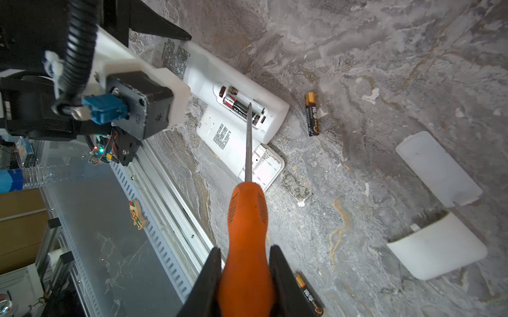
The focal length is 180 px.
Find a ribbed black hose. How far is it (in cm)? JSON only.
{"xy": [82, 36], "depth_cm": 7.8}
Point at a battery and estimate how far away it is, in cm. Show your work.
Location: (311, 110)
Endpoints: (309, 92), (313, 135)
Size in the image = √((313 − 309)² + (135 − 92)²) = 43 px
Physical size ≈ 4.2 cm
Distance = focal length × physical size / size in the image = 180 × 4.2 / 43 = 17.6 cm
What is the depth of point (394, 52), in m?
0.157
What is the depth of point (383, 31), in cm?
15.9
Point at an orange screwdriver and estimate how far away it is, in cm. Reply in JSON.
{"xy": [246, 292], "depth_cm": 6.3}
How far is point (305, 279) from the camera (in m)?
0.207
